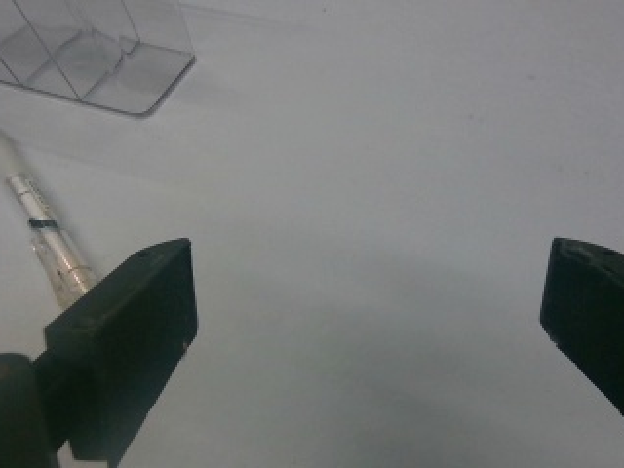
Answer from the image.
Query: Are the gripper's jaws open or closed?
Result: Wide open
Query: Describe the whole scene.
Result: The view looks down on a plain, whitish surface that is mostly empty. A clear plastic container with dividers is partly visible in the top left corner, and a white and clear pen lies below it on the left. Dark gripper fingers come in from the left and right edges.
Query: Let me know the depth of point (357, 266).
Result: ~17.8 centimeters.
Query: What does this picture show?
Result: A robot gripper's two dark fingers are held over a pale surface, with a pen and a clear plastic container off to the left.
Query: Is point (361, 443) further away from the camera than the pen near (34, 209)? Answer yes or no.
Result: No.
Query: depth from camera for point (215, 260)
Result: ~18.3 centimeters.
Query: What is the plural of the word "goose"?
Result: The plural of "goose" is "geese".
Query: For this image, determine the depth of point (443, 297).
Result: ~16.9 centimeters.
